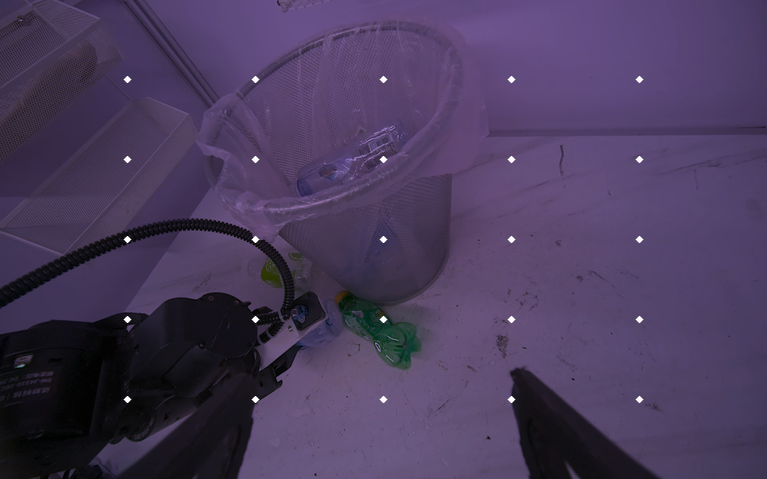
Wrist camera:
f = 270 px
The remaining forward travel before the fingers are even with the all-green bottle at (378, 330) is 21.1 centimetres.
